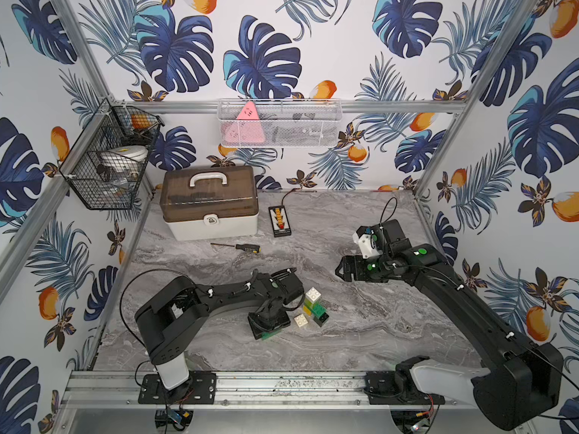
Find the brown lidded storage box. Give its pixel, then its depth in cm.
(197, 203), 90.2 cm
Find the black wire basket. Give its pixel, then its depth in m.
(106, 168), 0.966 m
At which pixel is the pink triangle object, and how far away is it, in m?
(247, 126), 0.949 m
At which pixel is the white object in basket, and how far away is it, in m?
(129, 157), 0.815 m
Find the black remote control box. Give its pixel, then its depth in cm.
(280, 227), 109.2 cm
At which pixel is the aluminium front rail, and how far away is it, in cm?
(235, 390), 77.1 cm
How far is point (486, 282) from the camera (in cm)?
88.0
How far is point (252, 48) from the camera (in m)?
0.822
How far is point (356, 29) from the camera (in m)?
0.787
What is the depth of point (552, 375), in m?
0.403
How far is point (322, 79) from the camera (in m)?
0.899
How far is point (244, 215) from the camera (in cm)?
96.7
